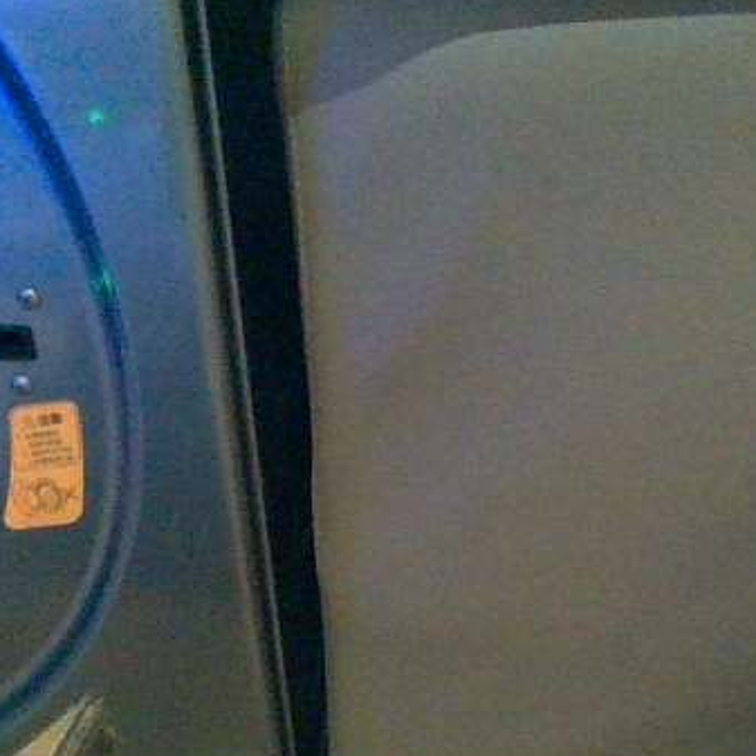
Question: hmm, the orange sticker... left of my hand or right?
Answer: left

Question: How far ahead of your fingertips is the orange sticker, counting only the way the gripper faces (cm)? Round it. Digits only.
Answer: 28

